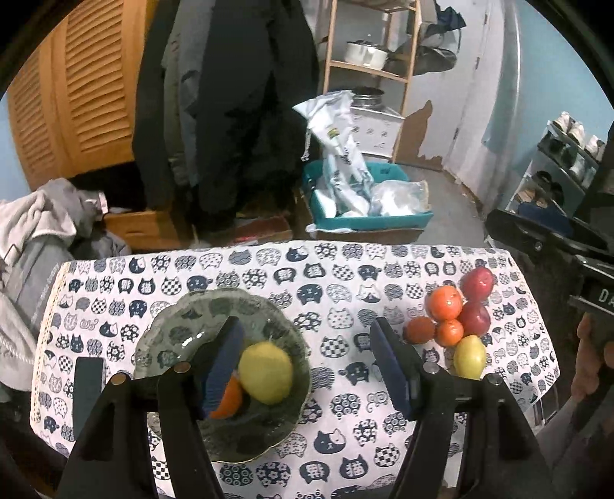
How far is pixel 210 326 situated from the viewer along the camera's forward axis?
33.9 centimetres

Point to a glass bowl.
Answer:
(161, 338)

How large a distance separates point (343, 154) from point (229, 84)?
1.035 feet

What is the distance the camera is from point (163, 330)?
0.32m

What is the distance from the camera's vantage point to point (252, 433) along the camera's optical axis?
0.24 m

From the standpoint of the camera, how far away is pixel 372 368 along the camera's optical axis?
30.6 centimetres

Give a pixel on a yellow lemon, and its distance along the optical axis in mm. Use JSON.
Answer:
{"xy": [266, 372], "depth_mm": 244}

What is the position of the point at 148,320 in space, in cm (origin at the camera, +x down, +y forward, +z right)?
(10.4, 32.6, -26.7)

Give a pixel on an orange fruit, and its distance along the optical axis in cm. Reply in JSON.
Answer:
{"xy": [230, 401], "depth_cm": 23.4}

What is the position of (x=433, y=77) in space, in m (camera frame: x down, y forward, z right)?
(-1.261, 1.088, 0.888)

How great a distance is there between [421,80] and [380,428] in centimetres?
183.3

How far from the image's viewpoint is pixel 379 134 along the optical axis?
697 mm

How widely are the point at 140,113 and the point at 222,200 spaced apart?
0.33 meters

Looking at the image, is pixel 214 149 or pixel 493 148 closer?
pixel 214 149

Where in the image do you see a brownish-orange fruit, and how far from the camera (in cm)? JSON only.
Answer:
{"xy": [421, 329], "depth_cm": 32.5}

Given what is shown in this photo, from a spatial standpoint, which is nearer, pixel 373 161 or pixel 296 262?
pixel 296 262

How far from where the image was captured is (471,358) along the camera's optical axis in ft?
0.91

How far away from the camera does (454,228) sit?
118.8 centimetres

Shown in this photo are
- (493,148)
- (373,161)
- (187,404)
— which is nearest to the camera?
(187,404)

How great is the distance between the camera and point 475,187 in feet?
4.73

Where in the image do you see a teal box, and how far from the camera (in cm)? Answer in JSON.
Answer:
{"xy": [368, 220], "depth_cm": 56.3}

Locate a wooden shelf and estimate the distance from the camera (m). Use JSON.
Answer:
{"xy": [368, 70], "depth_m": 0.554}

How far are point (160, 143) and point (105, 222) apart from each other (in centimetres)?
49.2
